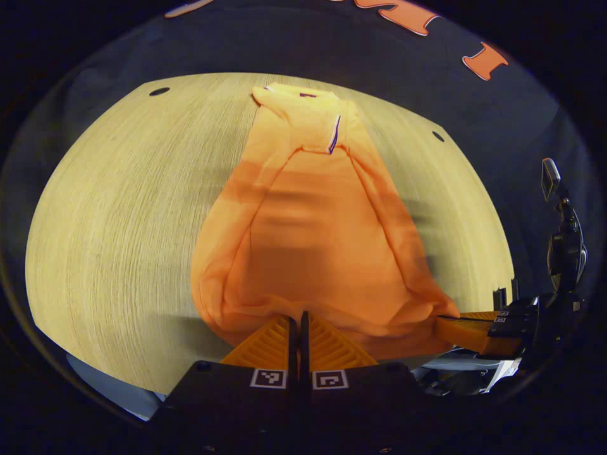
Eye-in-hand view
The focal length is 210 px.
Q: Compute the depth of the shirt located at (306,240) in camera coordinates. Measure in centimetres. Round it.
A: 22 cm
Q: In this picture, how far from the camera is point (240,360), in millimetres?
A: 78 mm
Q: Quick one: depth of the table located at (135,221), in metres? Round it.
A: 0.18 m
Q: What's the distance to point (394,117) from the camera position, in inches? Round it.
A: 19 in
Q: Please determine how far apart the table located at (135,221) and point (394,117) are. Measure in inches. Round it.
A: 26 in
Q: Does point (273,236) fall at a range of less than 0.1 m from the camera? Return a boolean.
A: false
